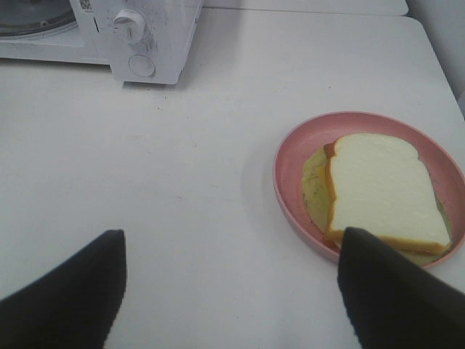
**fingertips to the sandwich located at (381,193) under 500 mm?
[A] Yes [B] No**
A

